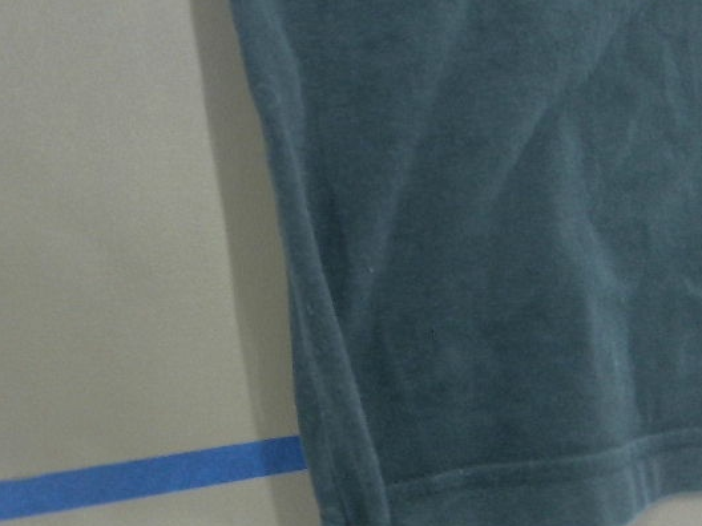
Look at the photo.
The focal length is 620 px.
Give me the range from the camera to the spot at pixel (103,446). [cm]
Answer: 16.1cm
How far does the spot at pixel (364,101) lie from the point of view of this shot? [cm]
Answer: 18.2cm
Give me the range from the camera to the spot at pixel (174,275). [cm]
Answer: 16.8cm
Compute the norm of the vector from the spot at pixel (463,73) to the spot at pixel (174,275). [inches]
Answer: 4.2in
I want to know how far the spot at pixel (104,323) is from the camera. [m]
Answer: 0.162m
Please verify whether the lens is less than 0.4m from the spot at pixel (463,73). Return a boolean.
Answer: true
